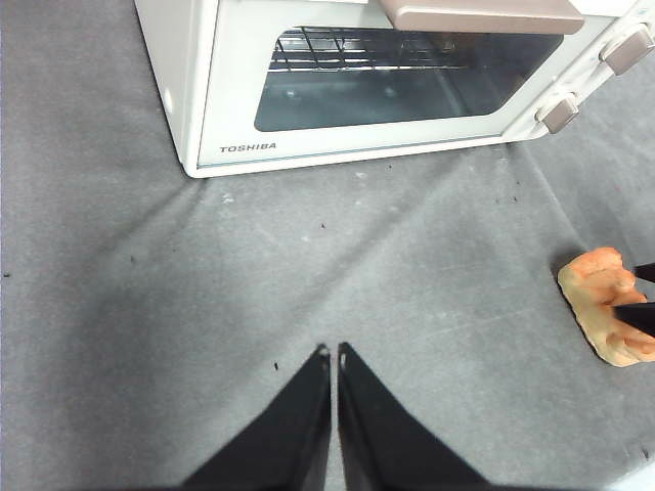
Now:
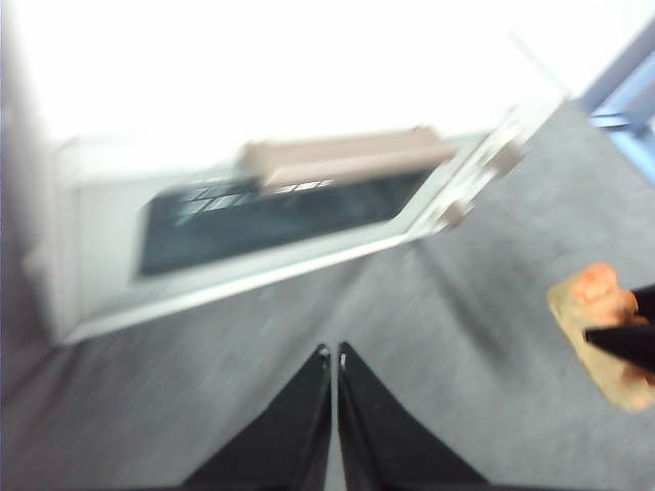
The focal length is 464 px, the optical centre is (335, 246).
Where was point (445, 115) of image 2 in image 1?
out of view
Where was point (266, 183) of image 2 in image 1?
[397, 19]
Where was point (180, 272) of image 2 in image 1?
[293, 129]
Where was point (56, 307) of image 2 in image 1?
[188, 142]
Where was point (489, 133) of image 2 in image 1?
[616, 18]
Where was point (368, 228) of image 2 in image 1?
[468, 120]
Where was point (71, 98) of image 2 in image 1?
out of view
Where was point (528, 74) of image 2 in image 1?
out of view
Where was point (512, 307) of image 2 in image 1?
[602, 227]
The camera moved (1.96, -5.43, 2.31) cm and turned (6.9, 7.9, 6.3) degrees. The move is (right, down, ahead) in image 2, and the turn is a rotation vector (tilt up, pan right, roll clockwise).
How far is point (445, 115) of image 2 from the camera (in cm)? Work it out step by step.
Match in image 1: out of view, so can't triangulate
Depth by eye ~ 30.1 cm
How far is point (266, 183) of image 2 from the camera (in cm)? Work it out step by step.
Match in image 1: (397, 19)
Lens distortion: small
Corrected for the turn = (397, 19) rotated by (-6.9, -7.9, -6.3) degrees = (310, 84)
Disparity in y = 84 - 183 = -99 px
Pixels from centre = 84 - 246 = -162 px
Depth = (focal length * move down - pixels from centre * move ahead) / disparity = (464 * (-5.43) - (-162) * 2.31) / (-99) = (-2519.52 - (-374.22)) / (-99) = -2145.3 / (-99) = 21.7 cm
